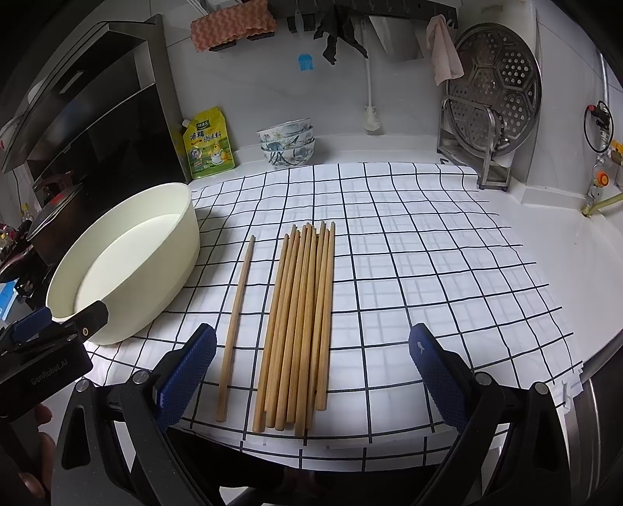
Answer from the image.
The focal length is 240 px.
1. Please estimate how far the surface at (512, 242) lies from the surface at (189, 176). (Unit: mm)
715 mm
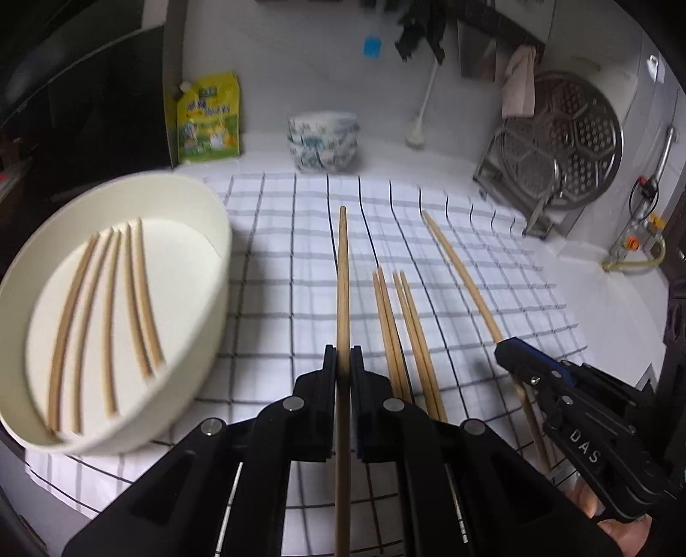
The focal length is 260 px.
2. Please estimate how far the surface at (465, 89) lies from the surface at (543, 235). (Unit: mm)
349 mm
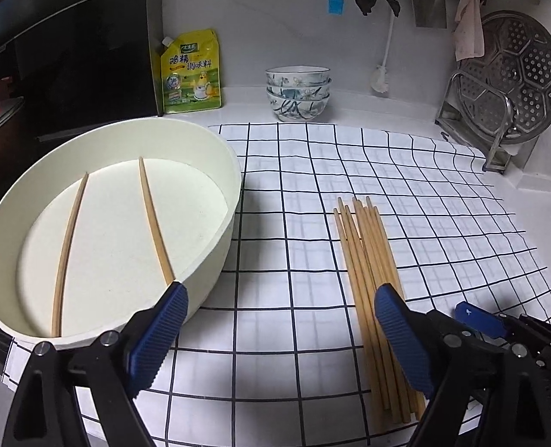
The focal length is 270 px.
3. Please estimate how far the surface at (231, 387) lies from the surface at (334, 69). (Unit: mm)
583 mm
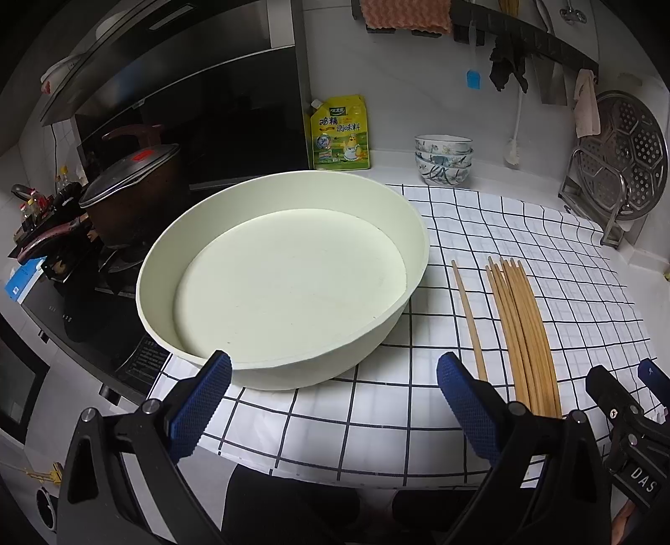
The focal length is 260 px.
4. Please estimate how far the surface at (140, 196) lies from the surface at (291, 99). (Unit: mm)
339 mm
